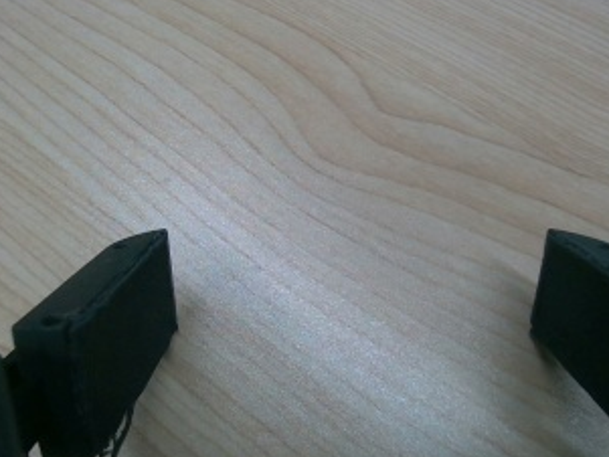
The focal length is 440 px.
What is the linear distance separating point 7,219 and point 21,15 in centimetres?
8.5

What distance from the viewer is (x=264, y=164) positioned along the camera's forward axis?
0.402 feet

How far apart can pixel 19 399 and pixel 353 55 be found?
4.95 inches

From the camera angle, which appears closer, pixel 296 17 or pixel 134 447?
pixel 134 447

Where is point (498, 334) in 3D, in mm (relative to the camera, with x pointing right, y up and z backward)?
(44, -24, -99)

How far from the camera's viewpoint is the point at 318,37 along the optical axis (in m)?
0.146

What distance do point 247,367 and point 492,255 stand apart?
0.212ft

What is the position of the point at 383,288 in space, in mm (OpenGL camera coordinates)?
(19, -14, -105)

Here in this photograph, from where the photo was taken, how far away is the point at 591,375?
2.80 inches

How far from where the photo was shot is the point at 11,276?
0.110 meters

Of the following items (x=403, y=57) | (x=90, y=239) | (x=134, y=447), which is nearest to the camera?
(x=134, y=447)

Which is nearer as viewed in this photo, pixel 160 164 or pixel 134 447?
pixel 134 447

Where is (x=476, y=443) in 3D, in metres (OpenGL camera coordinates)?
(0.035, -0.044, -0.089)

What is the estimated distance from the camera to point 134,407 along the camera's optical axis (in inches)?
3.73

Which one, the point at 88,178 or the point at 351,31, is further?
the point at 351,31

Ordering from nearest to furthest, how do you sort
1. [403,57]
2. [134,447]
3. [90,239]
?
[134,447] < [90,239] < [403,57]

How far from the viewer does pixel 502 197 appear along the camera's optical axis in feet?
0.378

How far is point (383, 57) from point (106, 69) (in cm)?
8.9

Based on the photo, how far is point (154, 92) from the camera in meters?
0.137

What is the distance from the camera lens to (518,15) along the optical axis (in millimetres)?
148

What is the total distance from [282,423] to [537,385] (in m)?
0.055

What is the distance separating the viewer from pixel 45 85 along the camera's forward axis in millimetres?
140

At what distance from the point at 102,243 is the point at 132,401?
5.3cm
